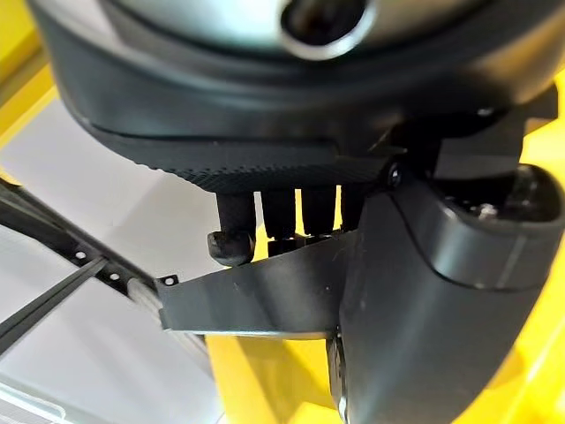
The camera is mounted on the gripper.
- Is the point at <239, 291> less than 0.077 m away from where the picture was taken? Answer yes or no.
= No.
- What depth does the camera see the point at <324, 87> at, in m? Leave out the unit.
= 0.049
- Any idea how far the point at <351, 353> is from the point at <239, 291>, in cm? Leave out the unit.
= 5.2
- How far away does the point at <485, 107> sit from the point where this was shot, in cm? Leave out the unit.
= 5.1
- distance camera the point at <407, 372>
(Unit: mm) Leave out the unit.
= 64
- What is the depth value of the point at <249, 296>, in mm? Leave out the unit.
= 106
